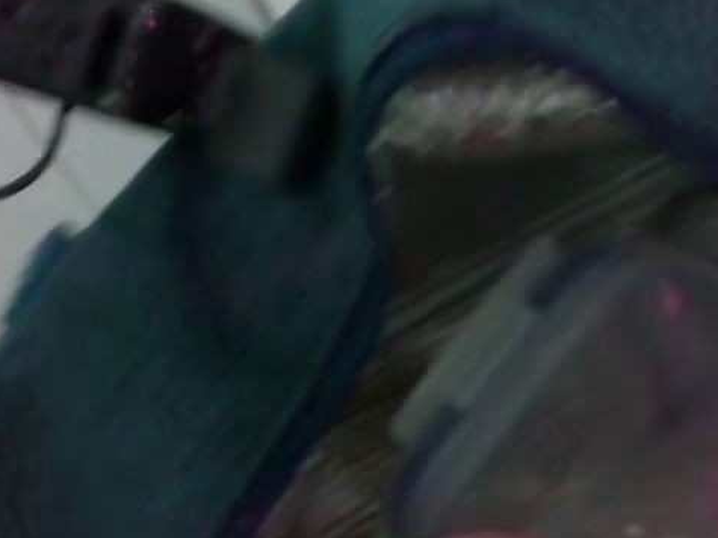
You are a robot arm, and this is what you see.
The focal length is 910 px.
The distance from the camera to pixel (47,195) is 1.24 metres.
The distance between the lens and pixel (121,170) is 1.26 metres.
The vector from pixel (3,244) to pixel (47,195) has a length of 0.09 metres.
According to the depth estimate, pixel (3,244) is 1.25 metres from the camera.
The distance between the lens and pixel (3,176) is 1.21 metres.
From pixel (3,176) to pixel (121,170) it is 0.15 metres.
